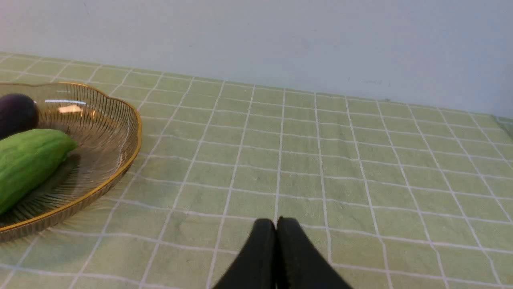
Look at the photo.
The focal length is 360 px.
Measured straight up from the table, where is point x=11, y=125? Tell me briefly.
Relative to the table, the height of point x=11, y=125 is 3.4 centimeters.
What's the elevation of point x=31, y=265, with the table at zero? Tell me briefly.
Relative to the table, the height of point x=31, y=265 is 0.0 centimeters.
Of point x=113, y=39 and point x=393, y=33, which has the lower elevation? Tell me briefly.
Of point x=113, y=39 and point x=393, y=33, point x=113, y=39 is lower.
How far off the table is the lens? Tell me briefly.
The lens's height over the table is 24.6 centimeters.
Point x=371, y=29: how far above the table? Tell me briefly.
Measured up from the table, point x=371, y=29 is at 10.9 centimeters.
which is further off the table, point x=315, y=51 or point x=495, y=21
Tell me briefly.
The one that's higher is point x=495, y=21.
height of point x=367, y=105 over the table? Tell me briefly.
Relative to the table, the height of point x=367, y=105 is 0.0 centimeters.
